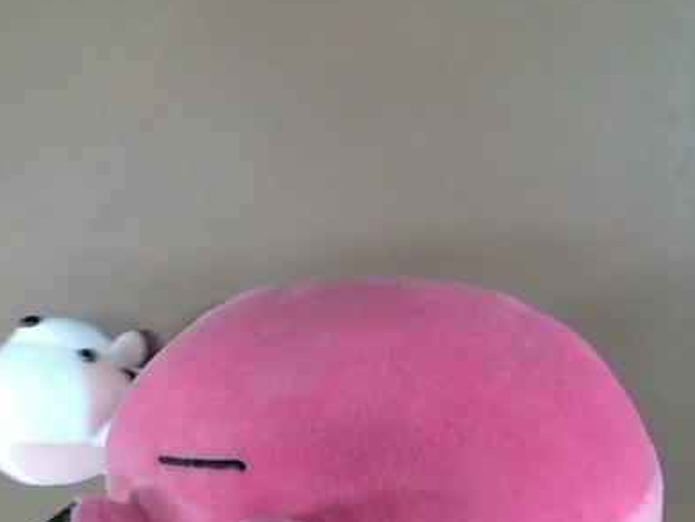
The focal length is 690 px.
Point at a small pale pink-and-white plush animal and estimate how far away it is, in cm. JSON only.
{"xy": [43, 397], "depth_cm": 42.5}
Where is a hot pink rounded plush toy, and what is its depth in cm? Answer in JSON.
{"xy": [401, 451], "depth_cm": 18.3}
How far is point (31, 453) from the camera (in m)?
0.433
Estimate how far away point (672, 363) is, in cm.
43.4
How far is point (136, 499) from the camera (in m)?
0.188
